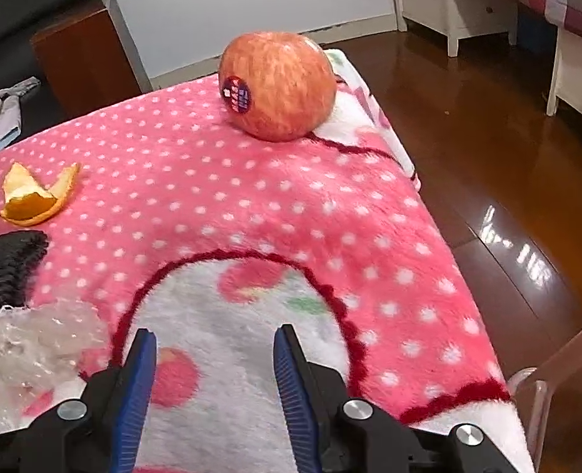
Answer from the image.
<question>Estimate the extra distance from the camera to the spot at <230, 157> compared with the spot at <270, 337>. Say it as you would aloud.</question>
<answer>nine centimetres</answer>
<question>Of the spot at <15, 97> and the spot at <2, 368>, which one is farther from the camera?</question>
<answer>the spot at <15, 97></answer>
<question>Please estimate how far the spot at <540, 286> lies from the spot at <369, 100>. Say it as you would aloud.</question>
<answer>sixty-two centimetres</answer>
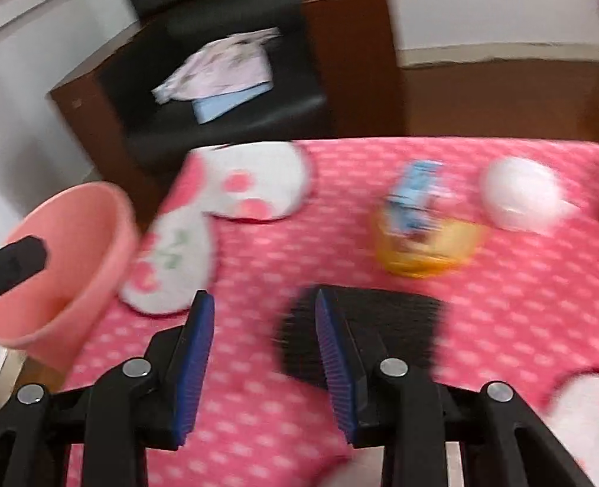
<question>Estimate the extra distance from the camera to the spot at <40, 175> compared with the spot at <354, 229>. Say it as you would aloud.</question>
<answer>seventy-nine centimetres</answer>
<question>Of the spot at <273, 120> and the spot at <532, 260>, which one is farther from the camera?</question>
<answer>the spot at <273, 120></answer>
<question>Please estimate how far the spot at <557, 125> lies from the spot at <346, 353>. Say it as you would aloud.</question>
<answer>one hundred thirty-three centimetres</answer>
